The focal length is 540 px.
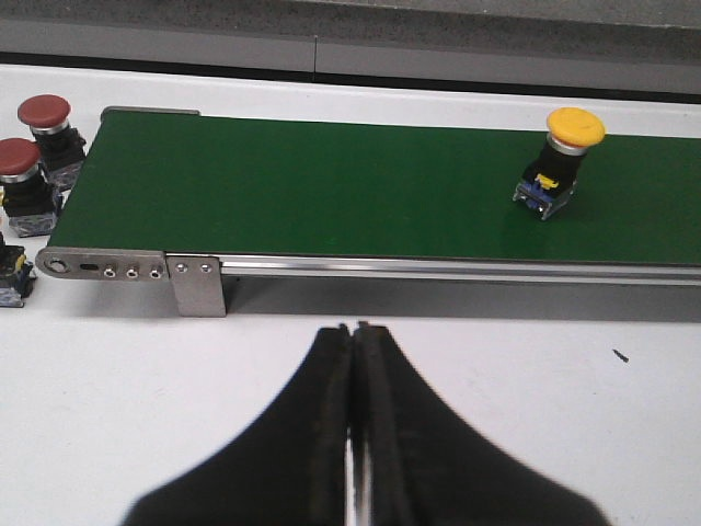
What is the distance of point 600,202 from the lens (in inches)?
16.50

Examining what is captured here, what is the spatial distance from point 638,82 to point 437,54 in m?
0.245

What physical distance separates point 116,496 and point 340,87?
0.462 meters

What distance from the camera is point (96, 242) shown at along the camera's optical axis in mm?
350

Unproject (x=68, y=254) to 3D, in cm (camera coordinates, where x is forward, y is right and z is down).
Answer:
(34.1, -17.8, 1.0)

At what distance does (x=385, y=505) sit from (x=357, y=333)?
0.194 feet

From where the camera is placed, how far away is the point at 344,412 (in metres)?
0.087

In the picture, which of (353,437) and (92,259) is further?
(92,259)

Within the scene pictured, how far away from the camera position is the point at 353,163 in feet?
1.399

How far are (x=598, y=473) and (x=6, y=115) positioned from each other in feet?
1.959

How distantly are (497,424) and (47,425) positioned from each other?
0.954 feet

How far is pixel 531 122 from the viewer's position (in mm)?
605

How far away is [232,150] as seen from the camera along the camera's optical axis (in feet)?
1.391

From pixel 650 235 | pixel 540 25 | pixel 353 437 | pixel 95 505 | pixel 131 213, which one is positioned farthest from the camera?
pixel 540 25

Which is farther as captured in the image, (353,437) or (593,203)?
(593,203)

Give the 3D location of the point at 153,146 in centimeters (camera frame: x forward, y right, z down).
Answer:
(41.8, -15.3, -7.2)

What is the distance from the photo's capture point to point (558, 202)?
1.289 ft

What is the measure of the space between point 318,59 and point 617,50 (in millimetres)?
329

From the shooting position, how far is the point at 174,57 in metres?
0.601

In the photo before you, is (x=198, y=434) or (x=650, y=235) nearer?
(x=198, y=434)

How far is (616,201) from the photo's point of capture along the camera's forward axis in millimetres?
422

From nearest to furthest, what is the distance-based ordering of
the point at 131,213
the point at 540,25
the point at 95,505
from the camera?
the point at 95,505 → the point at 131,213 → the point at 540,25

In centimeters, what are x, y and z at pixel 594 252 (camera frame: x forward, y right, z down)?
(38.2, 17.1, 1.0)
